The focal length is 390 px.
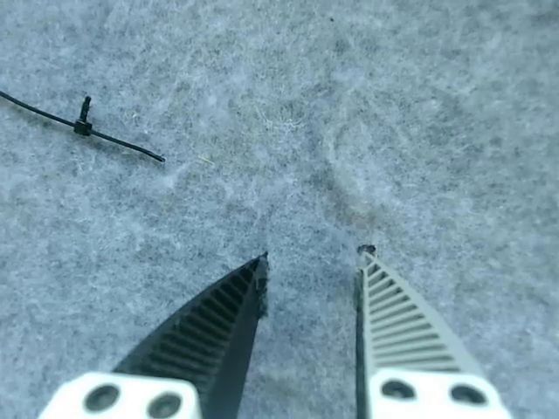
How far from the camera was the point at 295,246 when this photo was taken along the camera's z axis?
152 mm

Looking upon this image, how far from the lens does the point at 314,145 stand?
0.15m

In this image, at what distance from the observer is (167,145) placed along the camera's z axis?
0.528 feet

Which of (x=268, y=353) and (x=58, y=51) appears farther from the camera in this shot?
(x=58, y=51)

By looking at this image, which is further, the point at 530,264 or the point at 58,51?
the point at 58,51

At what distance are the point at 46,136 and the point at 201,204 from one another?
2.94 inches

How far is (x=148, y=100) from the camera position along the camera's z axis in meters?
0.16

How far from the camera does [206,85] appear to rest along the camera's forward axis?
16.1 centimetres

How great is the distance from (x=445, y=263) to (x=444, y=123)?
53mm

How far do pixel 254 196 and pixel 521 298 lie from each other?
0.10 meters

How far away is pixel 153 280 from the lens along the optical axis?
15.7cm

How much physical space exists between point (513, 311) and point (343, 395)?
69 millimetres

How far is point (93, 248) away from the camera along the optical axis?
0.16 m

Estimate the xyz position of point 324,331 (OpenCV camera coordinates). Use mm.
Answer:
(17, 47, 150)

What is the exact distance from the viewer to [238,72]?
16.0cm

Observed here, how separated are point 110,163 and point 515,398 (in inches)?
6.99

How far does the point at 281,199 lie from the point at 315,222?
0.02 metres

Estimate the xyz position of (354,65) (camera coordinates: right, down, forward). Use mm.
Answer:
(30, -56, 156)

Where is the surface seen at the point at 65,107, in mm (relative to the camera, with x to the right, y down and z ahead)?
(-91, -42, 168)

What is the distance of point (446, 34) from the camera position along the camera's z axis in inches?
5.99
